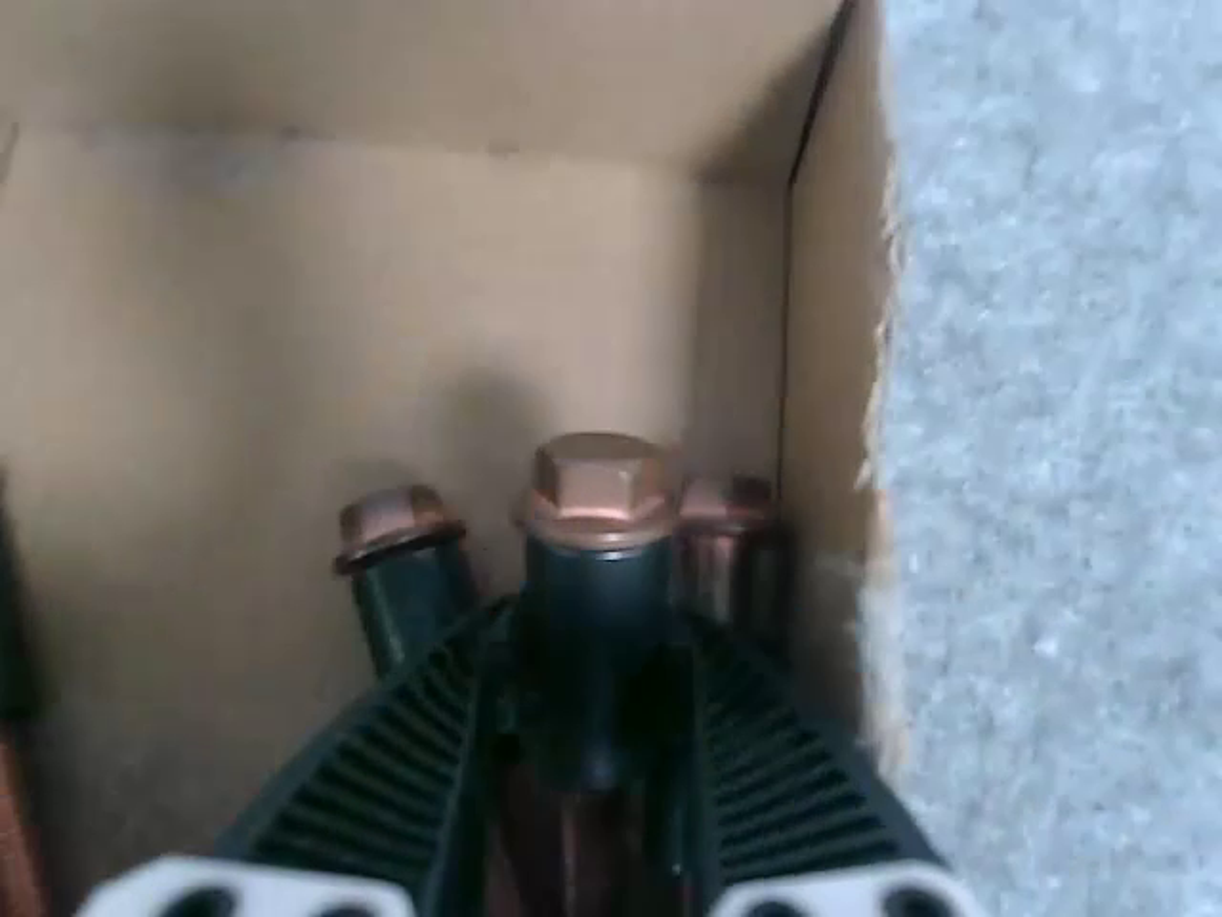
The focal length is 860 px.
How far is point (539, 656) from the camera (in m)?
0.11
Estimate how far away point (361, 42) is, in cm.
14.4
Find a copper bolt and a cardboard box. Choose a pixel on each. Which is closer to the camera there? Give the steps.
Copper bolt: at (600, 495), depth ≈ 10.5 cm
Cardboard box: at (333, 249), depth ≈ 16.4 cm
Compare the depths: 10.5 < 16.4
Closer to the camera: copper bolt
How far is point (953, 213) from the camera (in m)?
0.17
